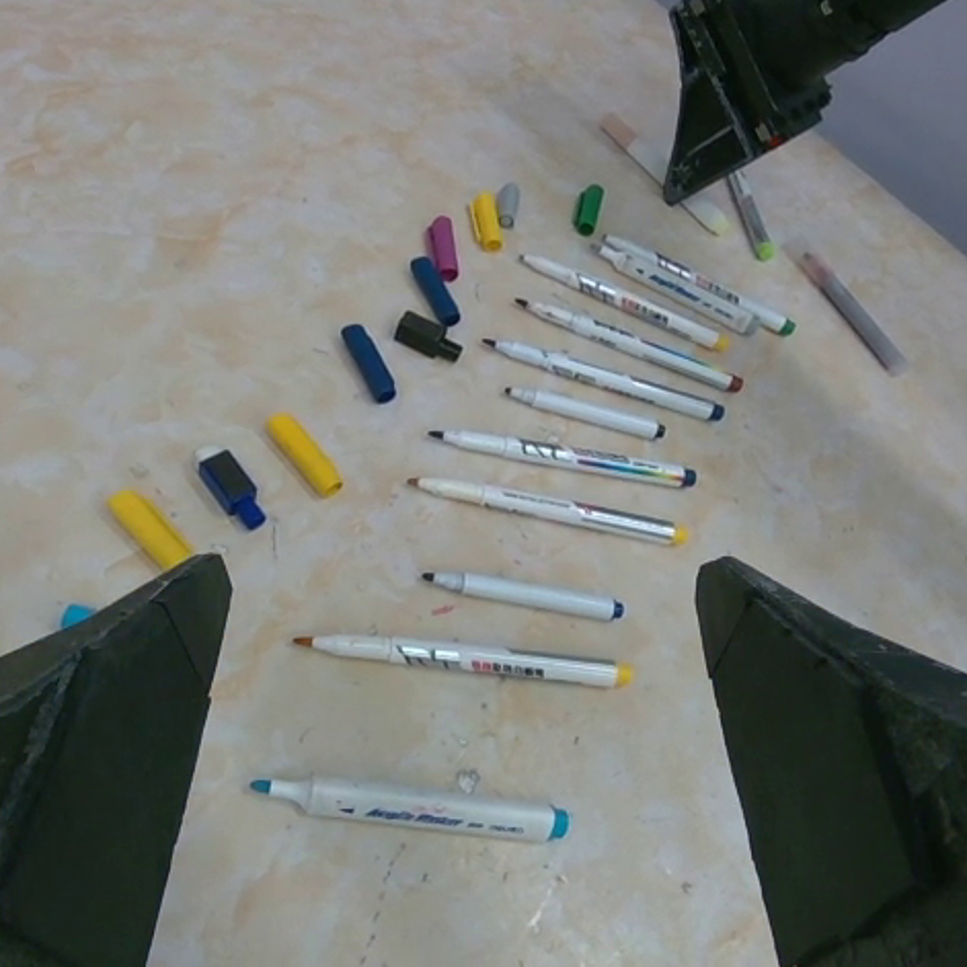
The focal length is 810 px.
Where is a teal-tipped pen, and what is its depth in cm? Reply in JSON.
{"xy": [411, 805], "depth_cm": 27.3}
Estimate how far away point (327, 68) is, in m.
0.521
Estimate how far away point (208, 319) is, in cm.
37.8
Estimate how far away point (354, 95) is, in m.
0.513
